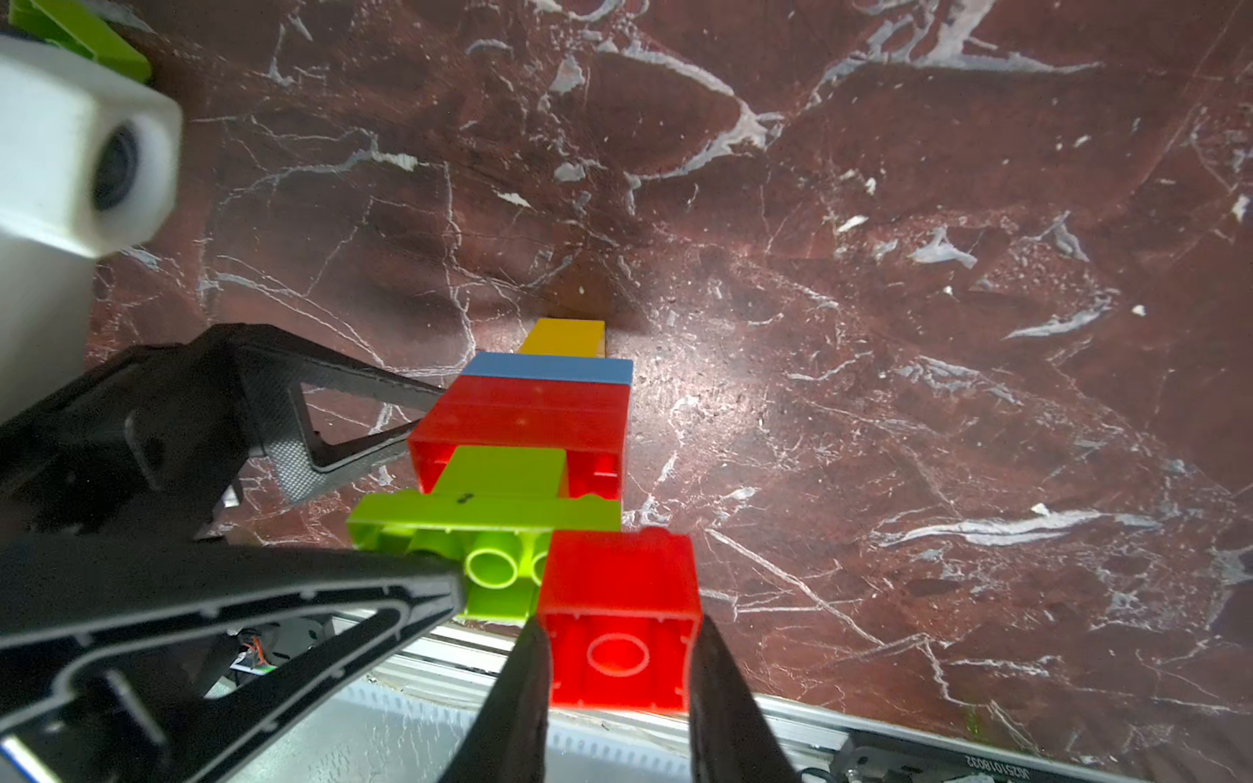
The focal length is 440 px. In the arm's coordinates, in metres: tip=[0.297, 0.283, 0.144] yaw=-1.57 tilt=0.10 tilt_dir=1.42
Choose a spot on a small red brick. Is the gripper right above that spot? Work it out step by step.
Small red brick: pixel (620, 589)
Spot straight below the gripper: (619, 634)
Offset right in the picture ≈ 0.000 m
Offset up in the picture ≈ 0.014 m
Picture right, in the arm's axes = (cos(yaw), sin(yaw)) = (cos(-1.57), sin(-1.57)) = (0.001, -1.000)
Picture up, in the arm's axes = (-sin(yaw), cos(yaw)) = (1.000, 0.001)
Move = offset right · picture right + offset up · picture up = 0.000 · (0.001, -1.000) + 0.014 · (1.000, 0.001) = (0.014, 0.000) m
Goal = tip + move = (0.297, 0.283) + (0.014, 0.000) = (0.311, 0.283) m
Length of the move = √(0.014² + 0.000²) = 0.014 m
Lined up (within 0.02 m)? 0.014 < 0.02, so yes
